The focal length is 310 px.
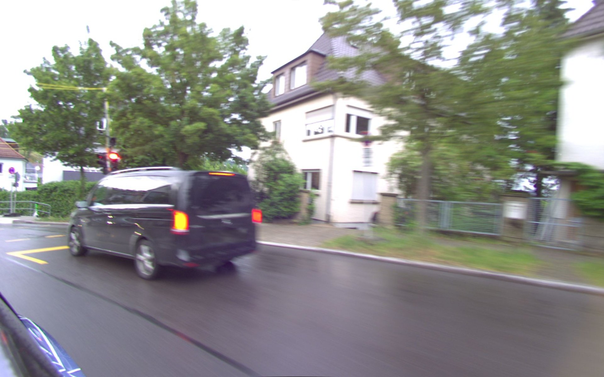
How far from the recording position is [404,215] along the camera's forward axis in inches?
438

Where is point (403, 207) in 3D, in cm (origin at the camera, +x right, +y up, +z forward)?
(382, -72, 1132)

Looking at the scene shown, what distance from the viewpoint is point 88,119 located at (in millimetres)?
15026

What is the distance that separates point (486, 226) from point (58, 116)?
20.4 metres

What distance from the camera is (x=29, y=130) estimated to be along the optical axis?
14.3 m

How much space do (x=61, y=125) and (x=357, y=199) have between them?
14.2 m

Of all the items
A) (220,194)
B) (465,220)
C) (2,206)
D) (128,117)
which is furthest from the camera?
(2,206)

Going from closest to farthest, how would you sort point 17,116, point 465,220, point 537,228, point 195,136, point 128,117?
point 537,228 < point 195,136 < point 128,117 < point 465,220 < point 17,116

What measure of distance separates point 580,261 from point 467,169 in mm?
5336

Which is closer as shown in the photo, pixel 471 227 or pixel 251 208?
pixel 251 208

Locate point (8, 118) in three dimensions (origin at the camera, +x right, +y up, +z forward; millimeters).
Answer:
(-12969, 3021, 14095)

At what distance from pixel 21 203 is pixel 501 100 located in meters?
29.5

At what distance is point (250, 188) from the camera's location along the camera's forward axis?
591 centimetres

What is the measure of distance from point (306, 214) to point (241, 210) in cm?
819

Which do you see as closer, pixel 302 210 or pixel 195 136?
pixel 195 136

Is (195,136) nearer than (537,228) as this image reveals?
No

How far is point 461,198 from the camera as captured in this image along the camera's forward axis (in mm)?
12080

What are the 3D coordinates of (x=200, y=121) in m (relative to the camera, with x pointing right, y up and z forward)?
(-3.51, 2.33, 11.44)

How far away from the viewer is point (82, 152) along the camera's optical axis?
48.9 ft

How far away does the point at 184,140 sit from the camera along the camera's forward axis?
1256 centimetres

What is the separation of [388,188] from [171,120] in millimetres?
10909

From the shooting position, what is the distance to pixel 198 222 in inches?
193

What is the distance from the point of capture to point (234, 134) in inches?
449
